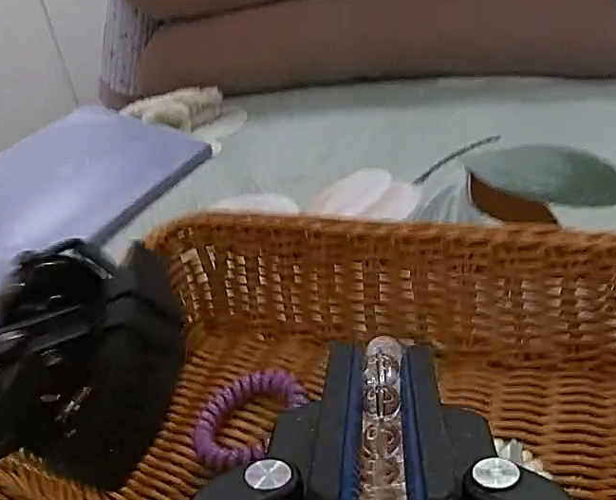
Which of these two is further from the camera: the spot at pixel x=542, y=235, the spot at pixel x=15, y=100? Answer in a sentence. Of the spot at pixel x=542, y=235 and the spot at pixel x=15, y=100, the more remote from the camera is the spot at pixel x=15, y=100.
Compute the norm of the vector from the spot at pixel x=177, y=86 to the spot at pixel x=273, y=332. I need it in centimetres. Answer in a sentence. The spot at pixel x=177, y=86 and the spot at pixel x=273, y=332 are 49 cm apart.
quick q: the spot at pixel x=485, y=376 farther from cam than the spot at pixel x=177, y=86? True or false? false
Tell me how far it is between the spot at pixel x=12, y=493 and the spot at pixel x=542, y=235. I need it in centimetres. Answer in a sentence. The segment joining the spot at pixel x=12, y=493 and the spot at pixel x=542, y=235 has a length of 24 cm.
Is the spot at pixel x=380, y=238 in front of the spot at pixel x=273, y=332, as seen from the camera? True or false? true
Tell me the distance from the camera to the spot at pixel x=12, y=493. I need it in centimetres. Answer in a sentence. The spot at pixel x=12, y=493 lies at roughly 18 cm from the camera.
